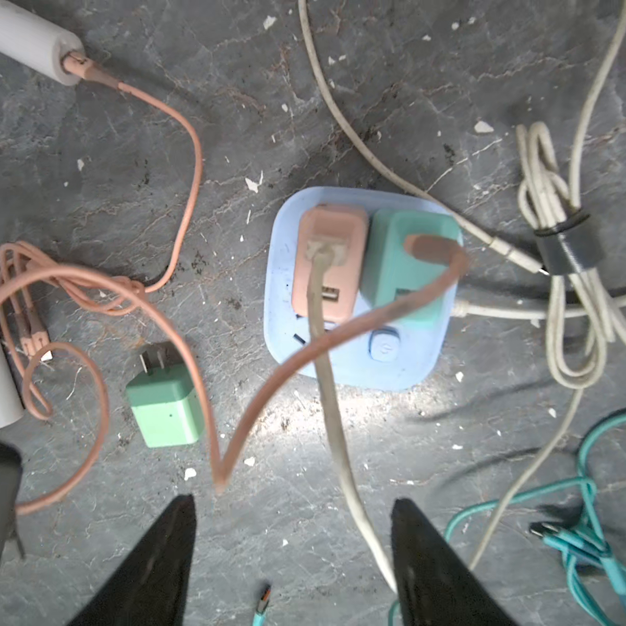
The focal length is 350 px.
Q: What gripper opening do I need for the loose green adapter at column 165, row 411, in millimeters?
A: 42
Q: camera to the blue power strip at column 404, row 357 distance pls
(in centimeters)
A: 18.5
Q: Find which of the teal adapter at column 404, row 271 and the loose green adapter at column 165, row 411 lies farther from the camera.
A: loose green adapter
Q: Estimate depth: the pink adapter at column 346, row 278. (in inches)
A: 5.3
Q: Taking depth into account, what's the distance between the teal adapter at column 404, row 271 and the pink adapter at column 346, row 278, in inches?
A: 0.9
